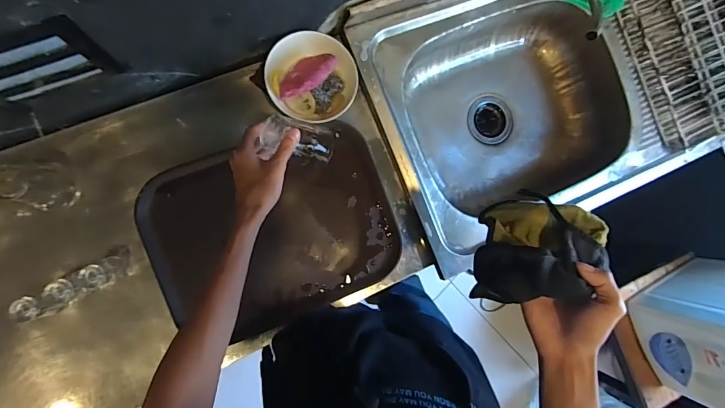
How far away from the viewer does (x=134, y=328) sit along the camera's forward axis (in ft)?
2.071

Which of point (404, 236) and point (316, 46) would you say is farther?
point (404, 236)

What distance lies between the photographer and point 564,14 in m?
0.832

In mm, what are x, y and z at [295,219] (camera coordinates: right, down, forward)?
(-118, 28, 665)

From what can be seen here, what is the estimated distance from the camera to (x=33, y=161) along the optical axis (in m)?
0.583

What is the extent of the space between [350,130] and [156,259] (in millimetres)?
394

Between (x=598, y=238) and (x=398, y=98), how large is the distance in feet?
1.372

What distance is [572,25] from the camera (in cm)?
83.8

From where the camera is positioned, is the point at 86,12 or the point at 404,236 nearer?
the point at 86,12

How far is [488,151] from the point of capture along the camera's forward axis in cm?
87.0

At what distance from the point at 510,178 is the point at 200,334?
707 millimetres

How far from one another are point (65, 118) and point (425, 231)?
62.4cm

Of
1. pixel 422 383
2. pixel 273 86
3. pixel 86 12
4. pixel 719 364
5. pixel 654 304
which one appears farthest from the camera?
pixel 654 304

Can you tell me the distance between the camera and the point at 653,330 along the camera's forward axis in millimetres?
1148

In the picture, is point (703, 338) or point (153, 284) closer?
point (153, 284)

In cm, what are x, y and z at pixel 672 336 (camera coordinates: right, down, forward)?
(89.2, 38.2, 108.4)

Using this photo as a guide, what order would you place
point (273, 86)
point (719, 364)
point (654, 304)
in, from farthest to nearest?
point (654, 304), point (719, 364), point (273, 86)

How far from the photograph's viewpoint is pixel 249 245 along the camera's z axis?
47.4 centimetres

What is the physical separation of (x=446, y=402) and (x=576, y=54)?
31.56 inches

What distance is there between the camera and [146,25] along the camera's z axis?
45.3 centimetres

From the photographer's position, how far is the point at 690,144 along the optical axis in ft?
2.559

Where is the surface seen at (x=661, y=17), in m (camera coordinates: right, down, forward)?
(0.622, -0.388, 0.785)

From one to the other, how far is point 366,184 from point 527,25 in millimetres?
532
